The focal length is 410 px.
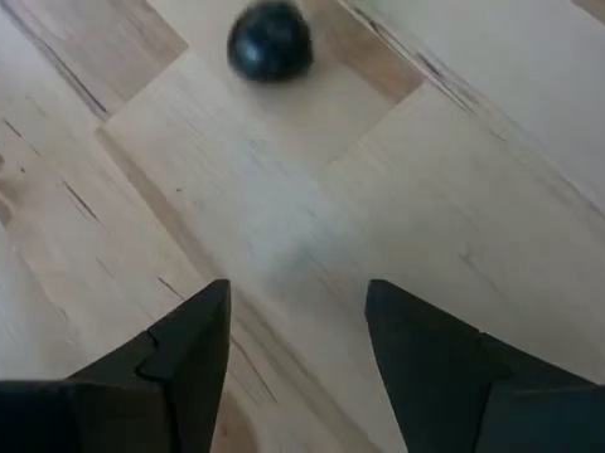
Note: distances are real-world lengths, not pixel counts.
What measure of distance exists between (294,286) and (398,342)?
0.125 ft

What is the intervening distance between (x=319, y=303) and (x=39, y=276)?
0.093 meters

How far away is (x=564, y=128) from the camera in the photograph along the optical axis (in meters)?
0.117

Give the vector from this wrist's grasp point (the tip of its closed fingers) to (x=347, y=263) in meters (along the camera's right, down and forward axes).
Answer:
(0.011, -0.009, 0.007)

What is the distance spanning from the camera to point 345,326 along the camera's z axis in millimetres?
114

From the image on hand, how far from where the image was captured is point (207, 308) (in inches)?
3.30

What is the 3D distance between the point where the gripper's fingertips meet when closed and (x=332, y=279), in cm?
1.1

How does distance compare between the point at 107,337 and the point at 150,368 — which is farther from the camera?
the point at 107,337

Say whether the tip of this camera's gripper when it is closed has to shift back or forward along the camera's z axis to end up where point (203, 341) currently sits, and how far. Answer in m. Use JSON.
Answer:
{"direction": "back", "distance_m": 0.037}

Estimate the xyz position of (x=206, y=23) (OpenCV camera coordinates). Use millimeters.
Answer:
(-34, -71, 139)

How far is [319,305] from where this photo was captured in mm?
116

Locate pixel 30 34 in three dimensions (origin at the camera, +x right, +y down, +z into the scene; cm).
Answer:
(-10.5, -7.4, 14.9)

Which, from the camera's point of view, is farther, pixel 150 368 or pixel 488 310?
pixel 488 310

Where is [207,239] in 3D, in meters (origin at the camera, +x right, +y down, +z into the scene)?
(-0.029, 0.004, 0.123)

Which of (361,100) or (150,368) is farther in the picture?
(361,100)

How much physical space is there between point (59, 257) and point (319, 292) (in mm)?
86

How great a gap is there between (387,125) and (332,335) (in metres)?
0.063

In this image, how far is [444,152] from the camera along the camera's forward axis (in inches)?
4.72

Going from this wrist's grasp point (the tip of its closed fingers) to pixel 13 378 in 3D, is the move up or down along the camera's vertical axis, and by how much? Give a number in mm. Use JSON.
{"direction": "down", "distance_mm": 29}

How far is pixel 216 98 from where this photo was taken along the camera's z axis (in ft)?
0.435

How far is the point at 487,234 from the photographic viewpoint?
11.4cm

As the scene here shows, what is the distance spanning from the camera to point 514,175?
116 millimetres

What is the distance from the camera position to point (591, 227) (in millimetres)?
112
